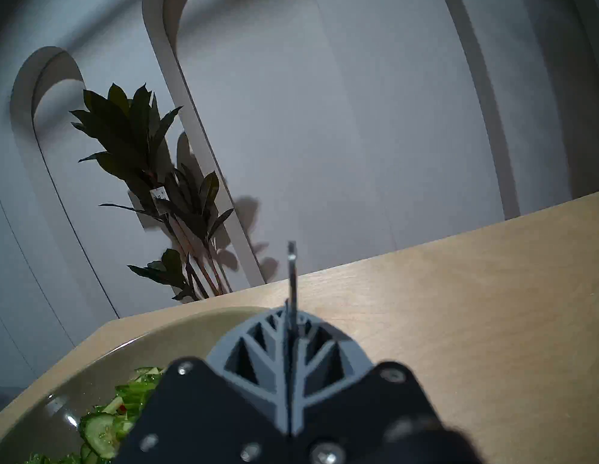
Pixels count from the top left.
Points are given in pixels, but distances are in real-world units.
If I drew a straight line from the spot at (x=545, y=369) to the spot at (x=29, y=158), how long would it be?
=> 265 centimetres
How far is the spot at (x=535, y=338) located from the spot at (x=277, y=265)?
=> 159 centimetres
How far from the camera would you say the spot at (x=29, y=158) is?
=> 173 centimetres
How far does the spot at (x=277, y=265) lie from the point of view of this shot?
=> 175 centimetres
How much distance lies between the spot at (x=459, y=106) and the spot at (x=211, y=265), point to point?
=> 139 centimetres
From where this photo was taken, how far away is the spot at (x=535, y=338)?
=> 20 centimetres
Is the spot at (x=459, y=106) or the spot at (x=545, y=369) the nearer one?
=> The spot at (x=545, y=369)
